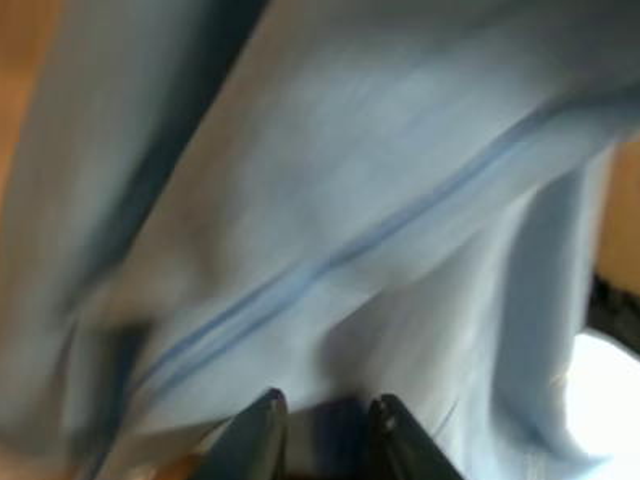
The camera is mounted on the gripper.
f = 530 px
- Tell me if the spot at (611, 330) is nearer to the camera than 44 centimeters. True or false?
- false
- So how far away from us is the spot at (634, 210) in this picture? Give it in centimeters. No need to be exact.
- Looks like 83 centimeters.
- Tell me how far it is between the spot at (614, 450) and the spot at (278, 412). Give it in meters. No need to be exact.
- That's roughly 0.45 meters.
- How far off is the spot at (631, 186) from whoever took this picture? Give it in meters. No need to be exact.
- Roughly 0.83 meters from the viewpoint.
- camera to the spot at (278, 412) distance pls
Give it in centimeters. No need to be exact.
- Estimated at 9 centimeters.
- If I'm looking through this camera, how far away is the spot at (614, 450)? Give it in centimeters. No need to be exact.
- 43 centimeters from the camera.
